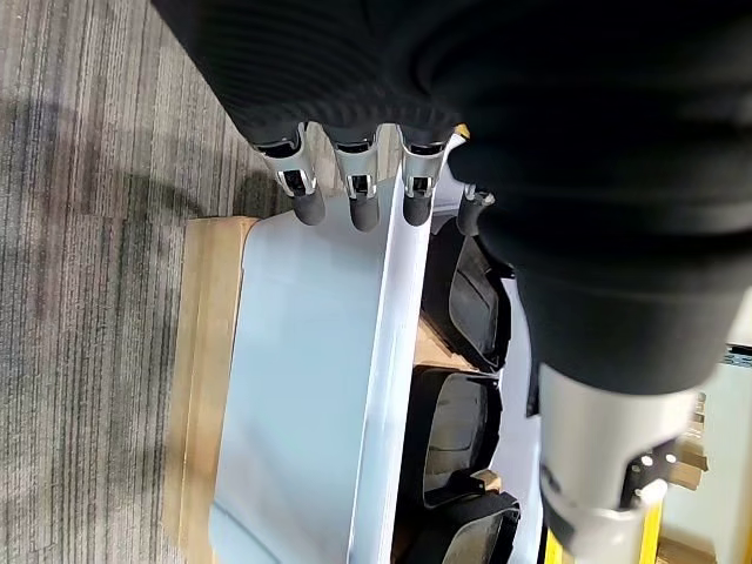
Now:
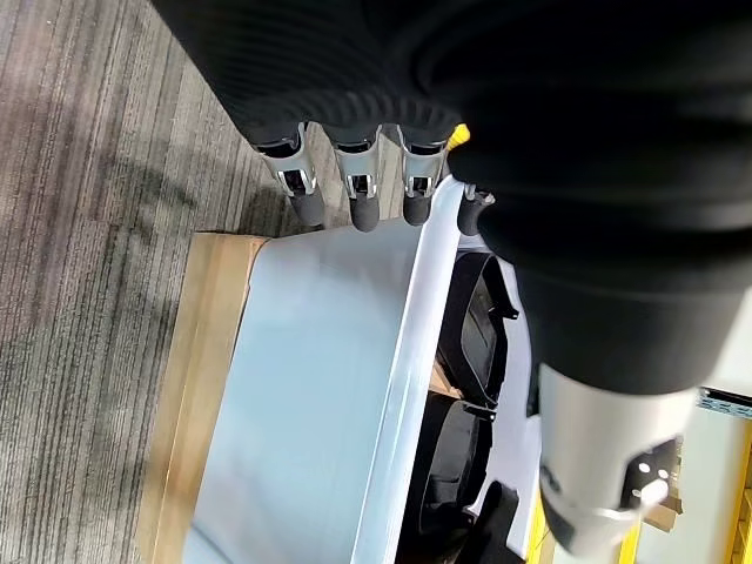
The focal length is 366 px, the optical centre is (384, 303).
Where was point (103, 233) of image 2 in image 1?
[98, 226]
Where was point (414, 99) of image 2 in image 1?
on the gripper
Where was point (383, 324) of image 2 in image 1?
[373, 289]
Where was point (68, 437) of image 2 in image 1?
[87, 427]
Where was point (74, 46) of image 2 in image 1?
[47, 39]
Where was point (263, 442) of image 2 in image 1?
[271, 417]
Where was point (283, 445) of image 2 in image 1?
[289, 418]
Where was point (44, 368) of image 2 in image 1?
[55, 361]
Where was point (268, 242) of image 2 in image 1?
[258, 223]
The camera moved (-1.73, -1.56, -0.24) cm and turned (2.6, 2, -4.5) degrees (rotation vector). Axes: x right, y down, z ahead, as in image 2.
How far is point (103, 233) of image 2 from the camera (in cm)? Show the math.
Same point in image 1: (98, 226)
Lens distortion: small
Without the rotation = (98, 226) rotated by (-2.6, -2, 4.5) degrees = (86, 218)
Disparity in x = 86 − 103 = -17 px
Pixels from centre = 86 − 384 = -298 px
Depth = (focal length × move right − pixels from centre × move ahead) ÷ disparity = (366 × (-1.73) − (-298) × (-0.24)) ÷ (-17) = (-633.18 − 71.52) ÷ (-17) = -704.7 ÷ (-17) = 41.5 cm
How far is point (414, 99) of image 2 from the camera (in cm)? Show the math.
Same point in image 1: it moves with the camera, so can't triangulate
Estimated depth ≈ 7.6 cm
